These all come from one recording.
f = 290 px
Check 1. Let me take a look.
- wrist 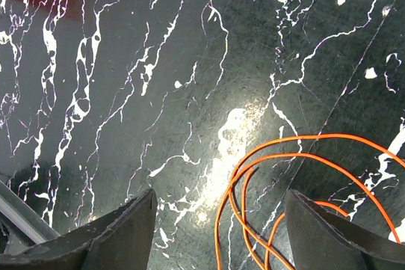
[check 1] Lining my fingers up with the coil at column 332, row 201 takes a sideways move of 7.3 centimetres right.
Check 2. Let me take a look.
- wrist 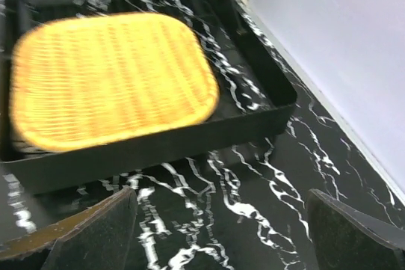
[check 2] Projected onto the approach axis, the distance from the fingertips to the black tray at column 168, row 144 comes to 10.9 centimetres.
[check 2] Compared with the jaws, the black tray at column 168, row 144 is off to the left.
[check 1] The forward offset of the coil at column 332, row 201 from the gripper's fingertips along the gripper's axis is 2.0 centimetres.
